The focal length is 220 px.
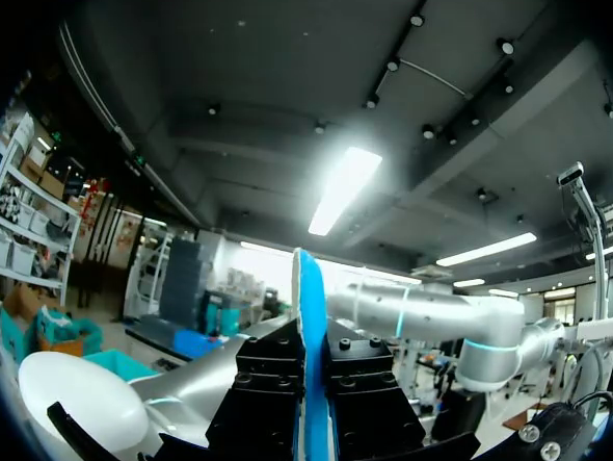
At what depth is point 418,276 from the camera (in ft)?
15.334

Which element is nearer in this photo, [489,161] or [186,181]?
[489,161]

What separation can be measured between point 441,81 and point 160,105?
3052mm

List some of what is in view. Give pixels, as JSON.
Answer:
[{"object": "insole", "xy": [310, 286]}]

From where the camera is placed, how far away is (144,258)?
341.6 cm

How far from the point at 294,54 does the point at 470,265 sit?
5258 mm

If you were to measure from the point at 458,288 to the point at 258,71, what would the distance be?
6212mm

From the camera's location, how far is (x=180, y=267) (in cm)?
163.0

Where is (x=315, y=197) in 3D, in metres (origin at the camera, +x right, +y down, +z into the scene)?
(0.134, -0.507, 3.330)

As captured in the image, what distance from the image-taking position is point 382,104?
68.00 inches

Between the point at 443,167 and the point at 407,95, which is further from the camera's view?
the point at 443,167

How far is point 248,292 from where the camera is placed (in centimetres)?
428.7

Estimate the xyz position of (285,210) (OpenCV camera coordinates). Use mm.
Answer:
(-390, -363, 4028)

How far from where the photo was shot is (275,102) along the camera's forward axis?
2003 millimetres

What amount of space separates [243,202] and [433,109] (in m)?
3.495

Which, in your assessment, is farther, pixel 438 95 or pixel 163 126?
pixel 163 126

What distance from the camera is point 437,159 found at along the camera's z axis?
1858 mm

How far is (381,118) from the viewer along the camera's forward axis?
1.883m
